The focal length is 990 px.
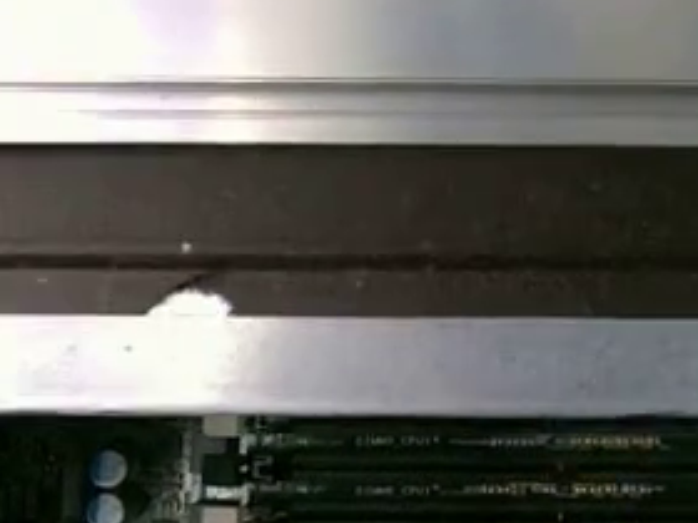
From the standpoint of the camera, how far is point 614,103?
0.828ft

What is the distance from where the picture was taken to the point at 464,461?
210 millimetres

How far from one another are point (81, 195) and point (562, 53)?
0.666ft

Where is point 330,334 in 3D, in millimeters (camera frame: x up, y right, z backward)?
(-5, -1, -68)

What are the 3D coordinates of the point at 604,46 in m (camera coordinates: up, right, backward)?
(0.056, 0.067, -0.251)

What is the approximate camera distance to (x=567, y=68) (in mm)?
253

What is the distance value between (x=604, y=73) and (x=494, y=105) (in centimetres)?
3.0

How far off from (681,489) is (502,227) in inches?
6.22

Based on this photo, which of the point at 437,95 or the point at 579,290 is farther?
the point at 437,95

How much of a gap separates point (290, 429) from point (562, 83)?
0.114 m

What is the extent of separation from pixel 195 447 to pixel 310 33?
111mm

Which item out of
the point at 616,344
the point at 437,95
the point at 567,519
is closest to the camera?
the point at 616,344

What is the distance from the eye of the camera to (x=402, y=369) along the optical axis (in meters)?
0.068

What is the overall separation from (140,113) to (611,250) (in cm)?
21.8

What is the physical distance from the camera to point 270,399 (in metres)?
0.069

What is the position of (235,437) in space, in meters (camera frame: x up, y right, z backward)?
(-0.036, -0.023, -0.209)

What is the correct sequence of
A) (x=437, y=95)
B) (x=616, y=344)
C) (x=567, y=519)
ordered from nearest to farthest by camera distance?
(x=616, y=344) → (x=567, y=519) → (x=437, y=95)

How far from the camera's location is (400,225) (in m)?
0.067

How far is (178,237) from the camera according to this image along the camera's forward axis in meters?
0.069

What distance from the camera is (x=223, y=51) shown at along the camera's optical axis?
0.870 feet

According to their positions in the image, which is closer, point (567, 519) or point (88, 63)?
point (567, 519)

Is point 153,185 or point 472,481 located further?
point 472,481

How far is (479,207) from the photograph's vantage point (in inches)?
2.63
